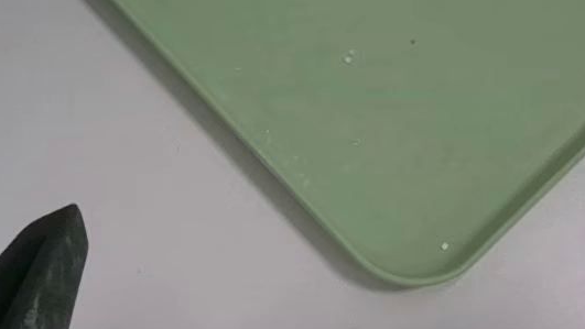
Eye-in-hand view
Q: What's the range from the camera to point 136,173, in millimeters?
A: 301
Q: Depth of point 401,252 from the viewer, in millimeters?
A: 297
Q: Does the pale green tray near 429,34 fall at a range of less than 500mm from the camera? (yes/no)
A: Yes.
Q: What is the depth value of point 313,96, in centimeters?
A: 31.4
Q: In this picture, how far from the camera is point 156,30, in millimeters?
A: 317
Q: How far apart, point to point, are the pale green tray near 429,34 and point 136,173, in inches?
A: 5.6
